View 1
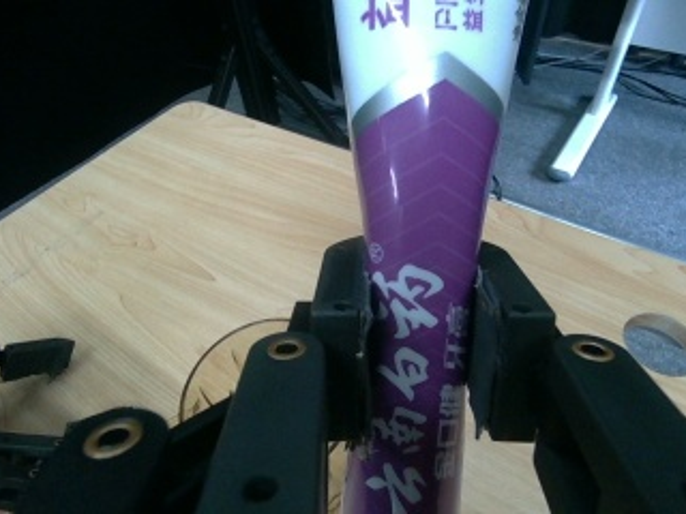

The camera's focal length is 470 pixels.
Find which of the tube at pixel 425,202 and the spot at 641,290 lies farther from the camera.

the spot at 641,290

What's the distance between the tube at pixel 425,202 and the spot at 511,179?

roughly 134.7 cm

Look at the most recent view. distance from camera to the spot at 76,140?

roughly 142.1 cm

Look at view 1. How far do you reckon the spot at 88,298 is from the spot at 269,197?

roughly 17.3 cm

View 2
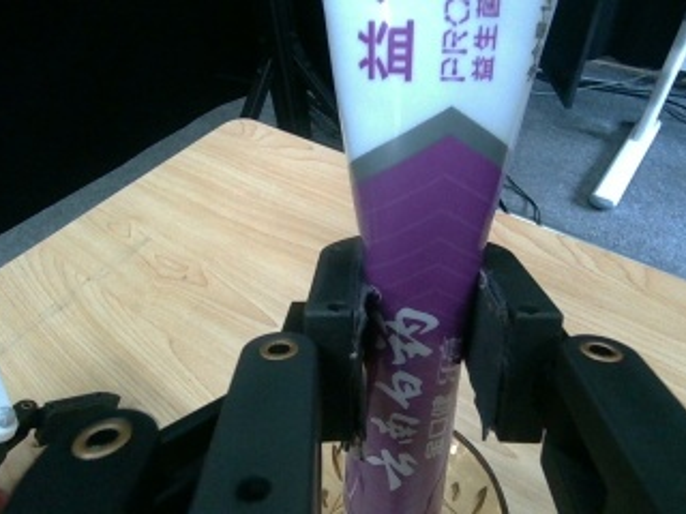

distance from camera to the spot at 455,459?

roughly 17.8 cm

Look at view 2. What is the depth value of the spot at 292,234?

roughly 40.1 cm

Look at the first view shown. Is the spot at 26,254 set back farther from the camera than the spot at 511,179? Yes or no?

no

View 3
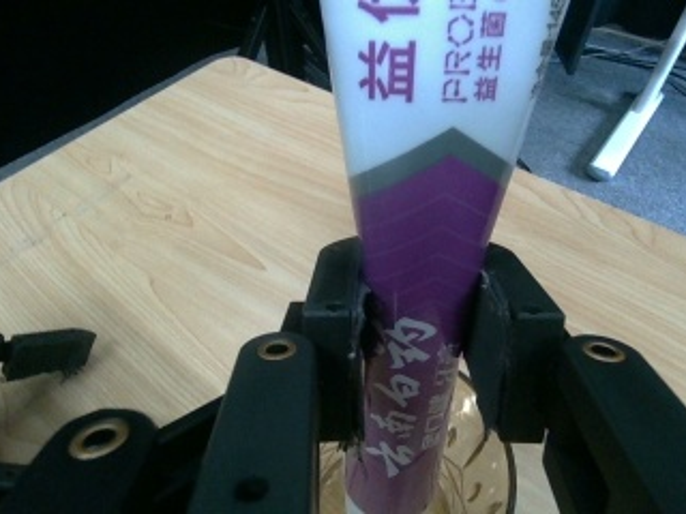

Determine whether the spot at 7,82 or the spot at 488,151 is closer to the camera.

the spot at 488,151

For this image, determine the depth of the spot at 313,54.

roughly 139.1 cm

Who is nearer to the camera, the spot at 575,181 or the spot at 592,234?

the spot at 592,234

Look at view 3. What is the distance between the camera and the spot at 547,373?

roughly 7.4 cm

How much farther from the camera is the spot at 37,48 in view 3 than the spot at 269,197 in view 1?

73.8 cm

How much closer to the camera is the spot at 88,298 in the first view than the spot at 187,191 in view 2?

6.8 cm

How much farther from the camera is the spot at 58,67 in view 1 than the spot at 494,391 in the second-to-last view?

122.4 cm

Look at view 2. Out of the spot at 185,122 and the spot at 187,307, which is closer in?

the spot at 187,307

